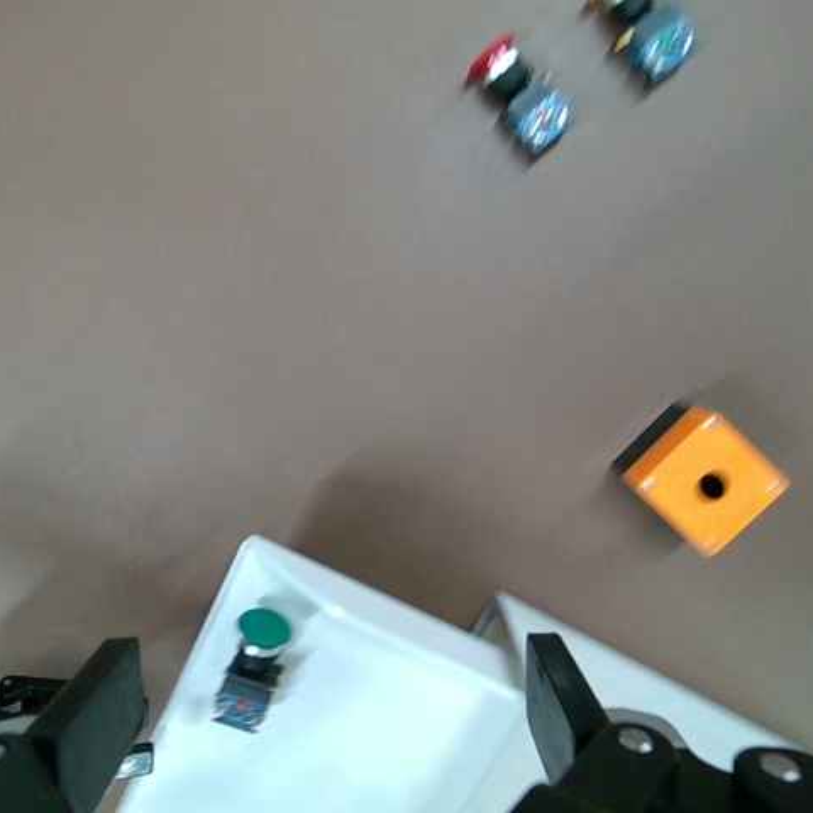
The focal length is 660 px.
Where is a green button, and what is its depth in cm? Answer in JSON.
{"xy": [265, 627], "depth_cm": 45.0}
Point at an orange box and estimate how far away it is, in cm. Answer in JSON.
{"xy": [690, 466], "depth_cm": 45.6}
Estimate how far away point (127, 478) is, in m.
0.542
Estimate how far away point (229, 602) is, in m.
0.458
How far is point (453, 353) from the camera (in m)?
0.512
